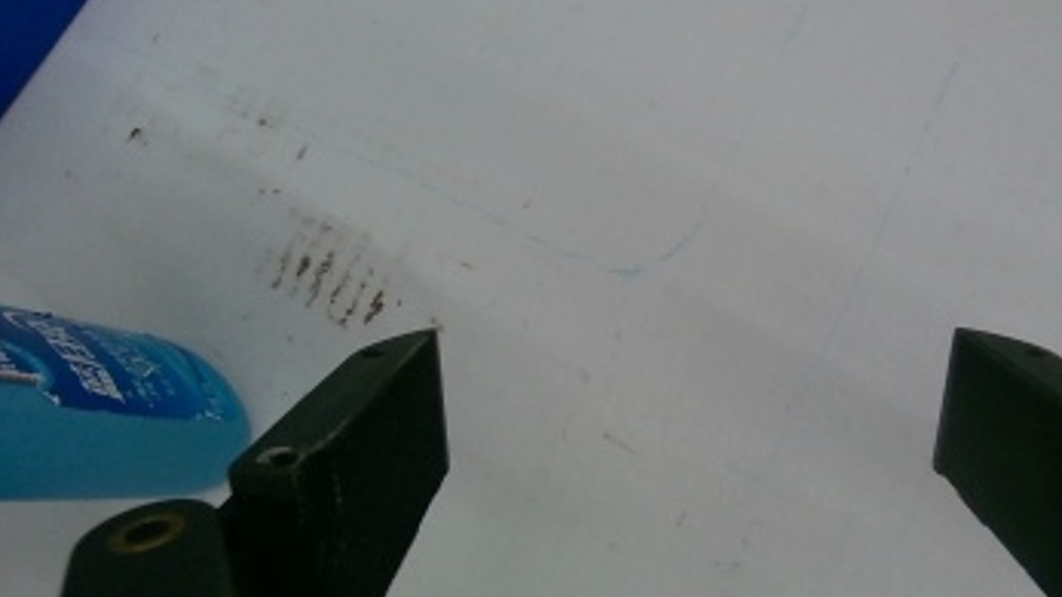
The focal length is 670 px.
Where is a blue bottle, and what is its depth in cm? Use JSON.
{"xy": [114, 417], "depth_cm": 23.9}
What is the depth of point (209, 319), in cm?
32.2
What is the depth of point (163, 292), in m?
0.329
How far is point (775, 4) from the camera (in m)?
0.310
